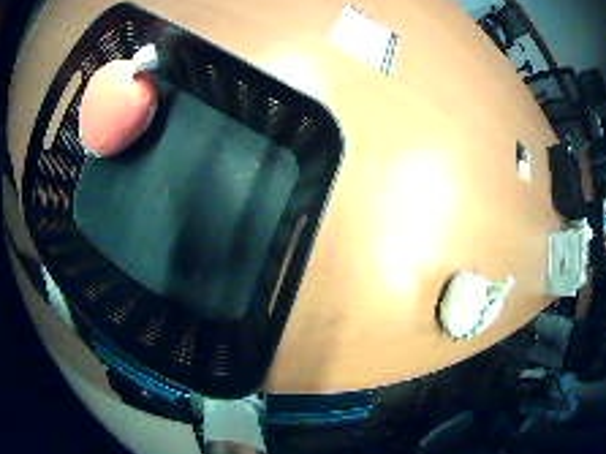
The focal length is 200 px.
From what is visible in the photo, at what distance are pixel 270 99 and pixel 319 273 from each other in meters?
0.247

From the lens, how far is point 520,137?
0.445 m

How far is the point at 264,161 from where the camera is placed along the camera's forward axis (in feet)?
0.933

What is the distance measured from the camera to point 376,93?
0.313 m

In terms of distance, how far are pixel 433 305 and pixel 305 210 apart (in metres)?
0.367

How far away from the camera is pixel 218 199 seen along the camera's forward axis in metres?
0.279

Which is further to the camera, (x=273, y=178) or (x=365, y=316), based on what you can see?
(x=365, y=316)

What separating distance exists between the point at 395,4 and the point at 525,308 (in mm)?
1256

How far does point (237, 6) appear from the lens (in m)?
0.245

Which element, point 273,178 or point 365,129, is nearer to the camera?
point 273,178

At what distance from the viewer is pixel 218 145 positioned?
0.888 feet

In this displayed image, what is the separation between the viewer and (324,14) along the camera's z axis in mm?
275

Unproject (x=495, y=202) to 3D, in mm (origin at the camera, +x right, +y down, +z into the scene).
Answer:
(540, -32, 407)

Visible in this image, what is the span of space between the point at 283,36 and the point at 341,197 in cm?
31.4

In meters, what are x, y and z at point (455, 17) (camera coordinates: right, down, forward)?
(0.551, -0.803, 0.344)

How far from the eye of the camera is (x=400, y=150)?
33.1 cm

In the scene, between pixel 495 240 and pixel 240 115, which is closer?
pixel 240 115

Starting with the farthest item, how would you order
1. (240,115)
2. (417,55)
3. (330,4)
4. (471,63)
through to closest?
(471,63), (417,55), (330,4), (240,115)

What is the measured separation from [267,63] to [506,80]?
1051mm

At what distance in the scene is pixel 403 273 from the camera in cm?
35.1

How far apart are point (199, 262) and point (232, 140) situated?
0.566 ft

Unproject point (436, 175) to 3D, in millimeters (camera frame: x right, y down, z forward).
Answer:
(277, -98, 353)

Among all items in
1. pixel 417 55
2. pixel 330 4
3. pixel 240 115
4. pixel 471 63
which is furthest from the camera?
pixel 471 63
